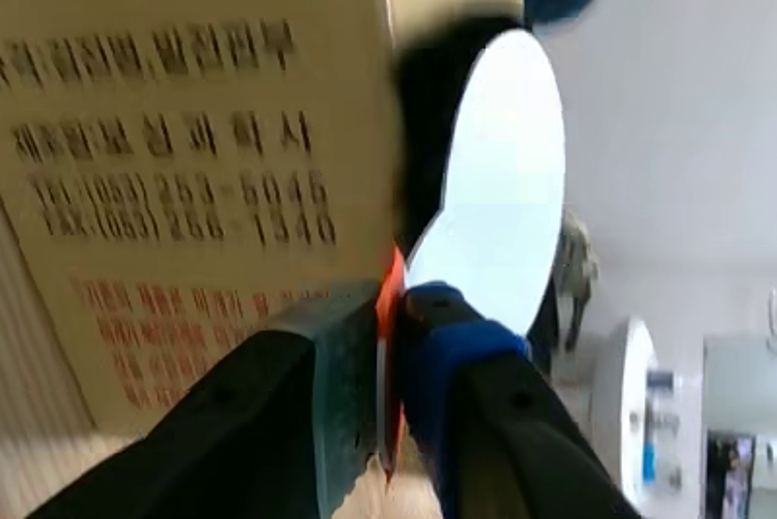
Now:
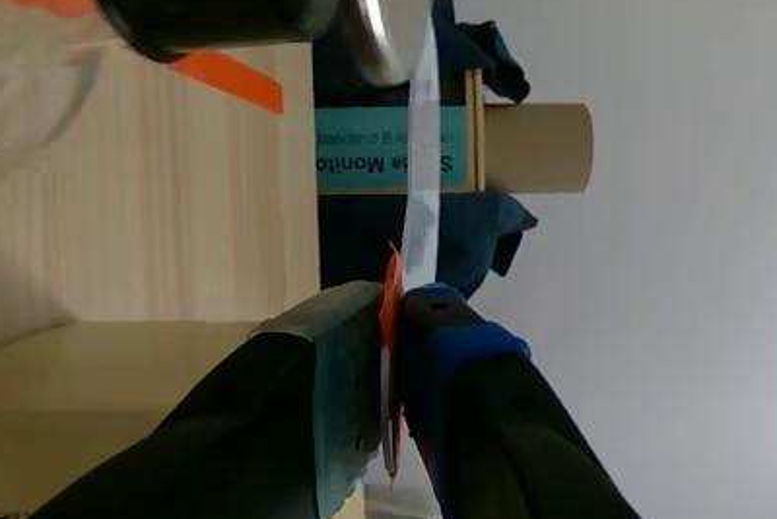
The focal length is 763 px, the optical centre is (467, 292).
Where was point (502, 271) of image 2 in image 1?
out of view
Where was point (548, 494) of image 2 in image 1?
on the gripper
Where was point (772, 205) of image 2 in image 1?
out of view
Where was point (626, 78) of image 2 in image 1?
out of view
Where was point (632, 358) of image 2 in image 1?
out of view
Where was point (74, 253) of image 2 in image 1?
out of view
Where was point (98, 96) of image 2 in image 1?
out of view
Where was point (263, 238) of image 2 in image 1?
out of view
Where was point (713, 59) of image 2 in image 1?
out of view
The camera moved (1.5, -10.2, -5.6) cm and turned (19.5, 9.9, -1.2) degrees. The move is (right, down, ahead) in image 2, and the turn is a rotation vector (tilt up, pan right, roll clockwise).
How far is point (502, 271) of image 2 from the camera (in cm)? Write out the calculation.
Match in image 1: out of view, so can't triangulate
Depth by eye ≈ 78.2 cm
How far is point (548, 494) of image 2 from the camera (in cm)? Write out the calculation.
Match in image 1: it moves with the camera, so can't triangulate
Depth by eye ≈ 7.4 cm
